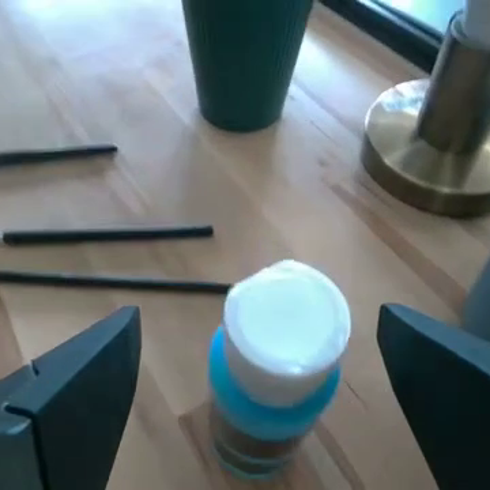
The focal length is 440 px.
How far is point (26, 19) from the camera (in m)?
0.358
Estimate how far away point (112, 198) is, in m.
0.243
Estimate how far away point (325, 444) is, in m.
0.169
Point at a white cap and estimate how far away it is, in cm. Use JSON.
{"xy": [286, 306], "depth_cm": 9.2}
